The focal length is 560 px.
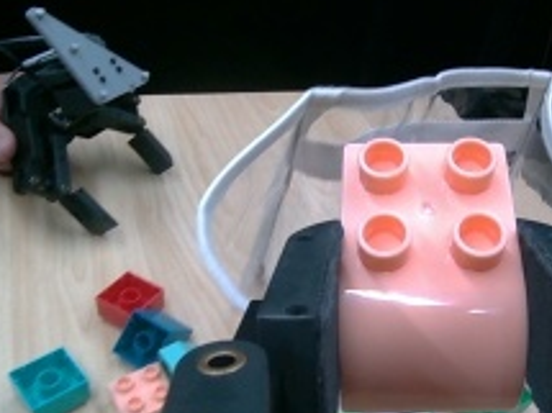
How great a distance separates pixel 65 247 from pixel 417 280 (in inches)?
16.33

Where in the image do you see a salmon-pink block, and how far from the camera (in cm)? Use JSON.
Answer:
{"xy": [430, 291], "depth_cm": 9.1}

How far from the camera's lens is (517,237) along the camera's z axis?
0.097 m

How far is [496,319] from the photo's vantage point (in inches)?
3.43

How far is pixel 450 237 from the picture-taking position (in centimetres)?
9.9

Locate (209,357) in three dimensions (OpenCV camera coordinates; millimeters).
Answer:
(-8, 19, 71)

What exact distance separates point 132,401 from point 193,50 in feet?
3.577

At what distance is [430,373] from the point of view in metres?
0.090

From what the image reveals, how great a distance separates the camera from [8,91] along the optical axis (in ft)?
1.498

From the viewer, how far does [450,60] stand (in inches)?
64.45

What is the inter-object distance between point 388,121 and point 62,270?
10.68 inches

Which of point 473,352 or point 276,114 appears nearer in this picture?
point 473,352

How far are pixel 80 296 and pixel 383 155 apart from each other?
357 mm

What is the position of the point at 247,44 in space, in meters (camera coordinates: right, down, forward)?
(-0.061, -0.383, 1.372)

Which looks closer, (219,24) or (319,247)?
(319,247)

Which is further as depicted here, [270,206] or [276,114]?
[276,114]

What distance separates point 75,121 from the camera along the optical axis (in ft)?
1.561

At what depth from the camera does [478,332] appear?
87mm
